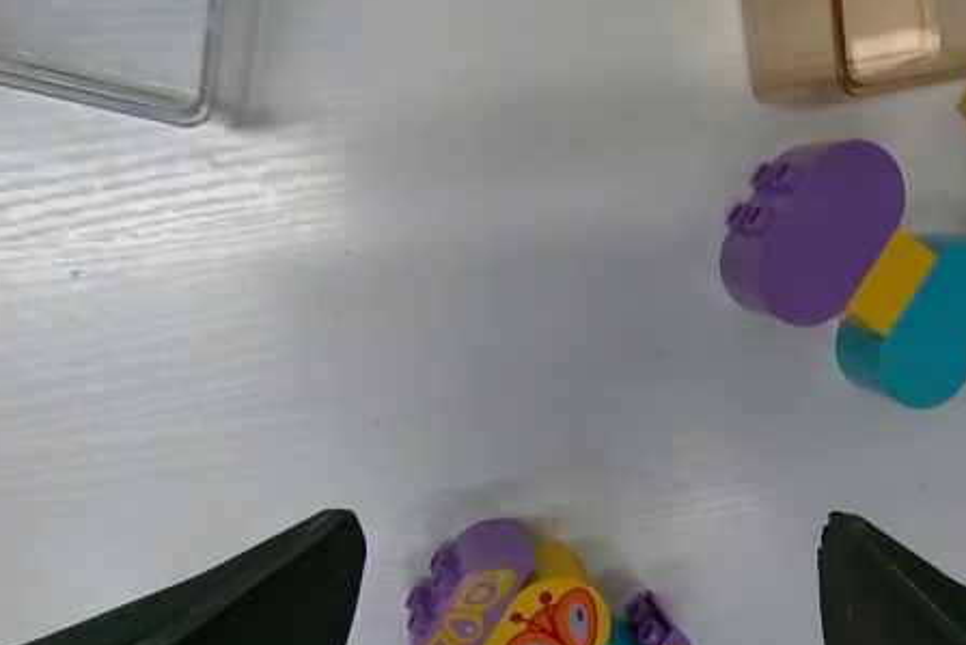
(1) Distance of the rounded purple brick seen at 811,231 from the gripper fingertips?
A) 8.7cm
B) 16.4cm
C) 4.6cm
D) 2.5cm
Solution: B) 16.4cm
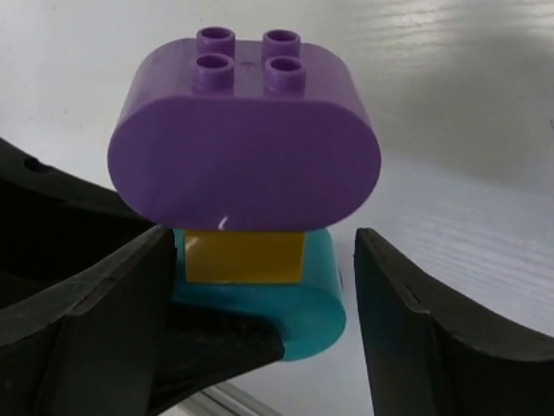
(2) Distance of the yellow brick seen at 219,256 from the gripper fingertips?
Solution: 1.6cm.
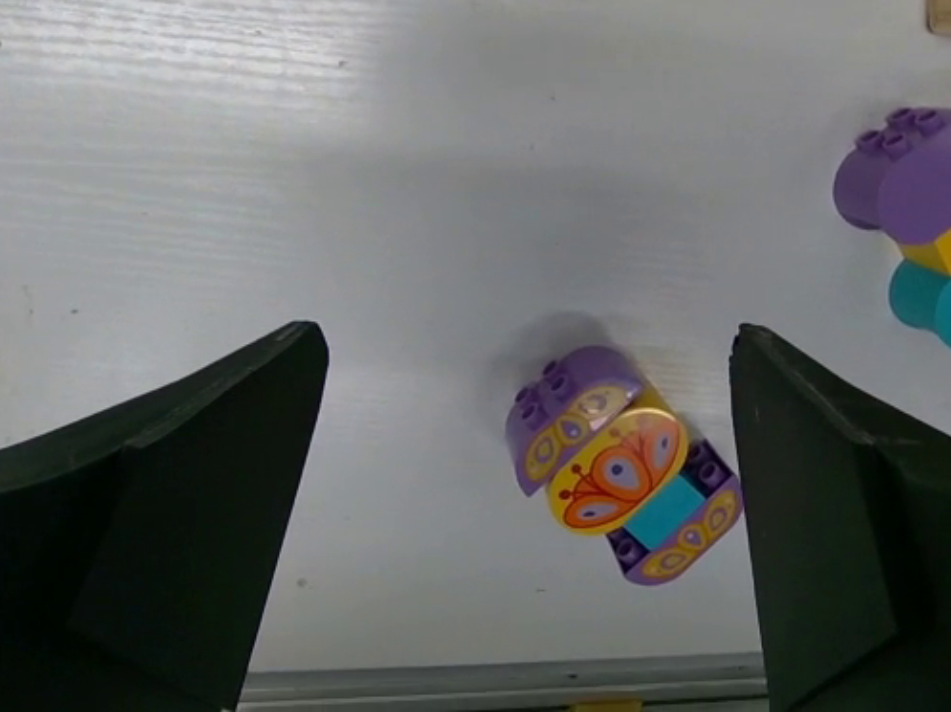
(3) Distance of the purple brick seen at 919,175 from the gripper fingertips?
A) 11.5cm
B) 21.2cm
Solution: B) 21.2cm
